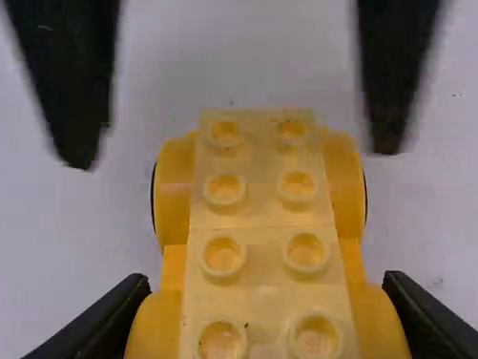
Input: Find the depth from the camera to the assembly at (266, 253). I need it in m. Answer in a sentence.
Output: Measured from the camera, the assembly at (266, 253) is 0.072m away.
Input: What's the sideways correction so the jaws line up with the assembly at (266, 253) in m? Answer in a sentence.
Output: The arm's lateral step to align the jaws with the assembly at (266, 253) is 0.001m left.
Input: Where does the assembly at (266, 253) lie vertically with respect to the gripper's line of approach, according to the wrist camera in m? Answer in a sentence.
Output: In the gripper's frame, the assembly at (266, 253) sits relative to its pointing line, up or down, at 0.025m up.
